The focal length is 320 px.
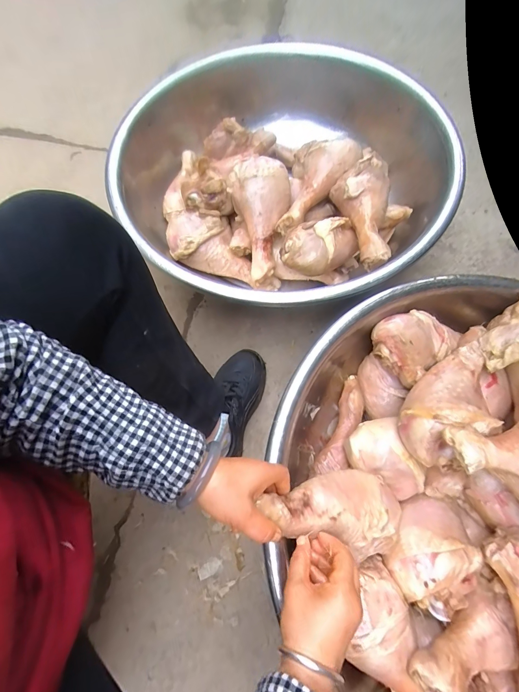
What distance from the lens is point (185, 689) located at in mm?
468

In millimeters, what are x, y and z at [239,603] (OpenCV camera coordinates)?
(-33, 414, 507)

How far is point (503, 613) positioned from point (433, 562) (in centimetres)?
11.5

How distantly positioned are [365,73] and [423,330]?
0.694m

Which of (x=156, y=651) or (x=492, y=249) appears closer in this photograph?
(x=156, y=651)

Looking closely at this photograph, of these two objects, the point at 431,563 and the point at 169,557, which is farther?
the point at 169,557

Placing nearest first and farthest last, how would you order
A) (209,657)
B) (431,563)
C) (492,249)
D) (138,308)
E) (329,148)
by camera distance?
(138,308) → (431,563) → (209,657) → (329,148) → (492,249)

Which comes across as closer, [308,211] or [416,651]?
[416,651]

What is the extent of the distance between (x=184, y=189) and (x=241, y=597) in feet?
2.604

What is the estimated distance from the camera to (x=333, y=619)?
0.284 metres

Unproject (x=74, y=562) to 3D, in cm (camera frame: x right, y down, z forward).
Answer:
(-19.3, 22.6, 33.0)

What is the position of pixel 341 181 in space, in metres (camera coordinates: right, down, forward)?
(0.170, -0.339, 0.651)

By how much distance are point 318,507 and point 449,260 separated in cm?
70.5

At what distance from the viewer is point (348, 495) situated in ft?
1.337

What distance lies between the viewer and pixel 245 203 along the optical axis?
0.653 m

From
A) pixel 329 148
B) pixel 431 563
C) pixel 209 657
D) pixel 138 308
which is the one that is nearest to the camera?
pixel 138 308

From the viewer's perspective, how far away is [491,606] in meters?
0.421

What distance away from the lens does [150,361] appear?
1.228 ft

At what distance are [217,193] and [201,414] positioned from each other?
19.49 inches

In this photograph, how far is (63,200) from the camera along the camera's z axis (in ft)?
1.025

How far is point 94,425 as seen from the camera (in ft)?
0.903

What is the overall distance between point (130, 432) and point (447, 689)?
1.495 feet

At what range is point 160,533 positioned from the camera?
1.796 ft
